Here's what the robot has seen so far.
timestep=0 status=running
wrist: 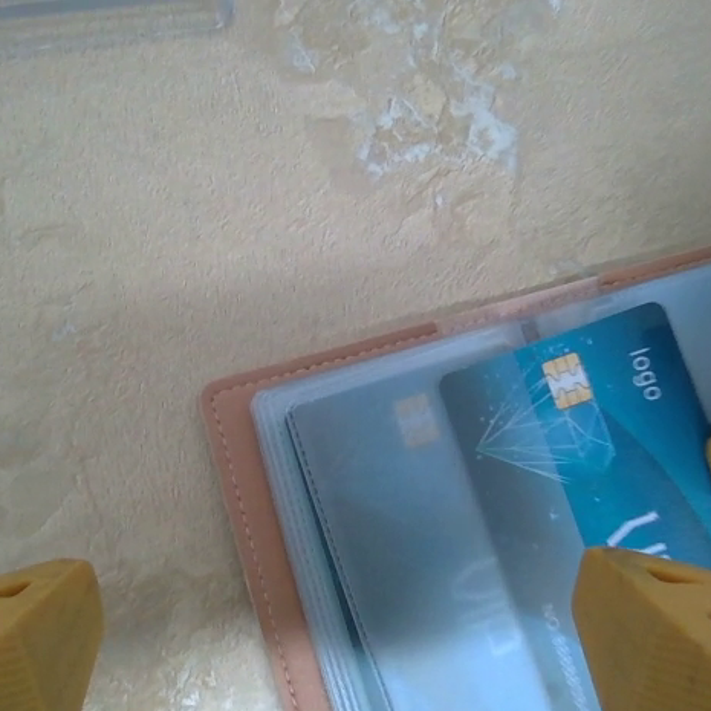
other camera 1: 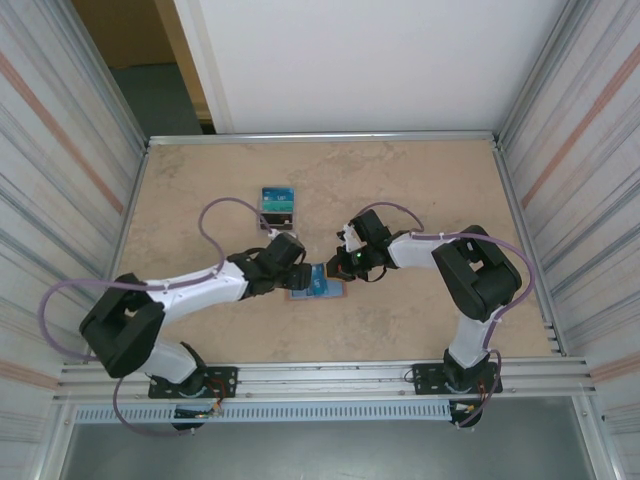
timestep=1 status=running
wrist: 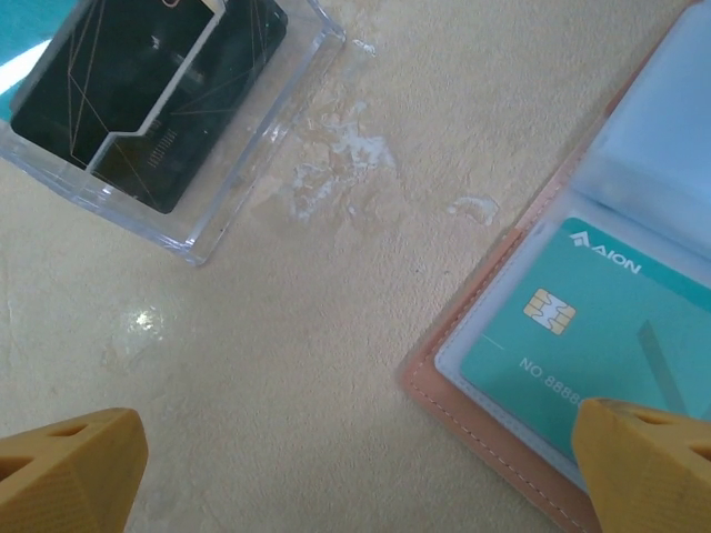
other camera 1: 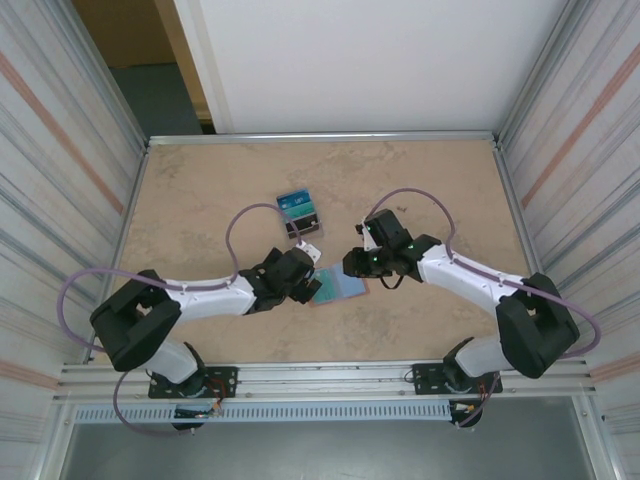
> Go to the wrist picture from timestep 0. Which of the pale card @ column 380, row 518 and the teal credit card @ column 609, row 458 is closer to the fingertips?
pale card
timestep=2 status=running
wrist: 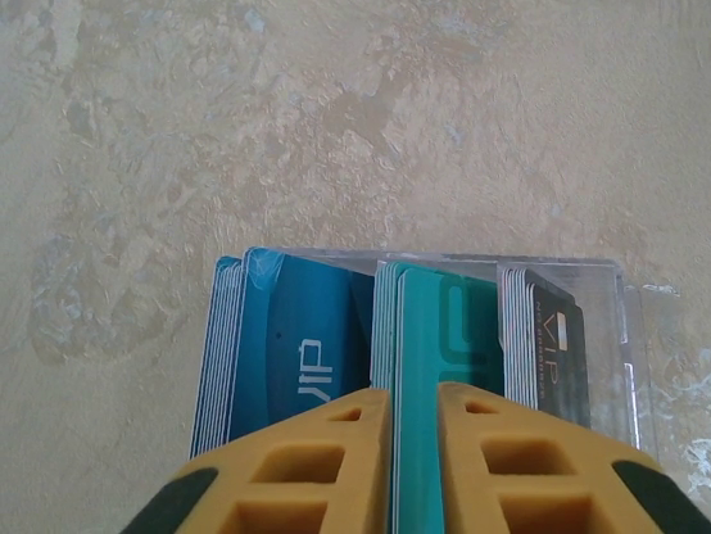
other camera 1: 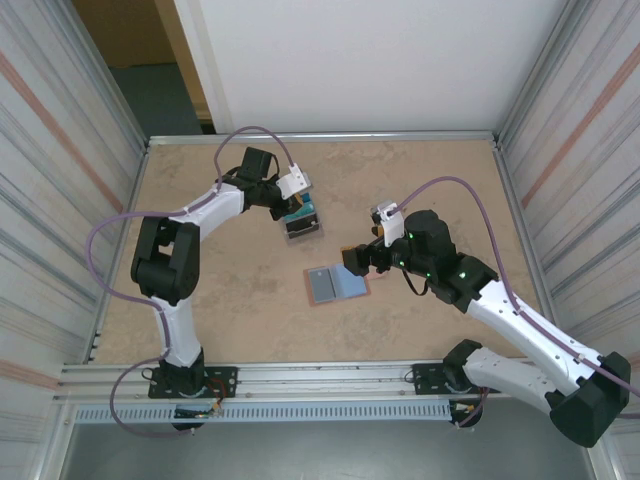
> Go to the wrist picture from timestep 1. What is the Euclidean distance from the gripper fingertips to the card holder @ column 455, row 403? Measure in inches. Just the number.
1.7
